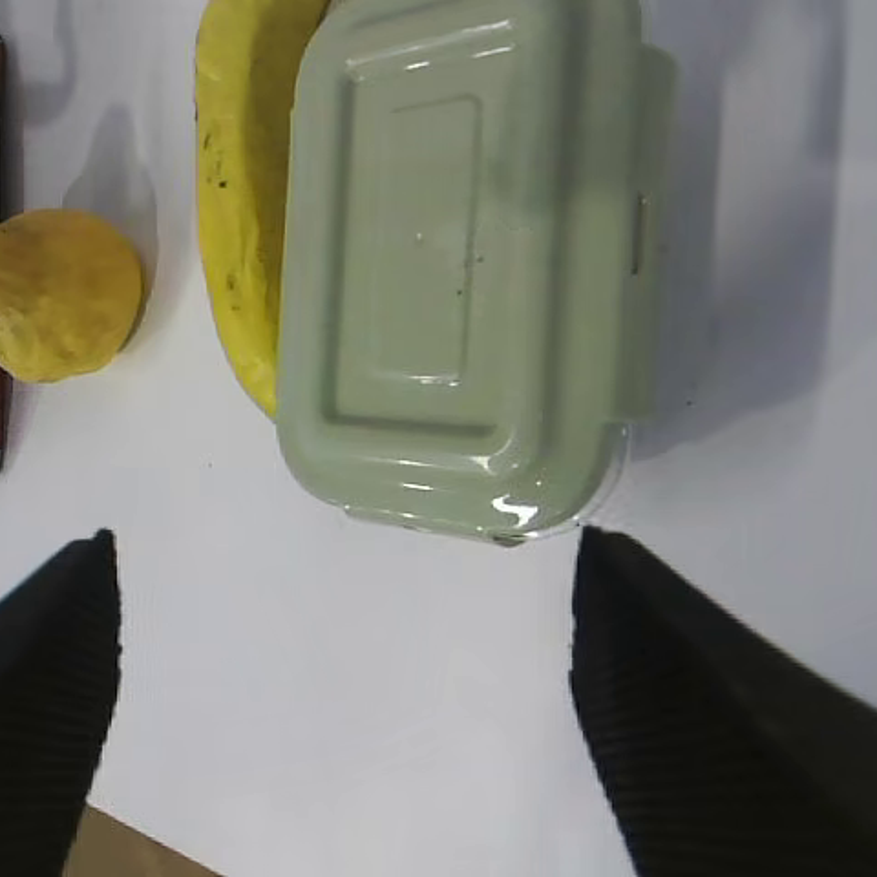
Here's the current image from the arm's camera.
Sliding the pear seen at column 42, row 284 over to the banana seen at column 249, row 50 would move it in the image in this vertical direction: up.
If the banana were picked up and set down at the pear, it would have traveled across the image to the left.
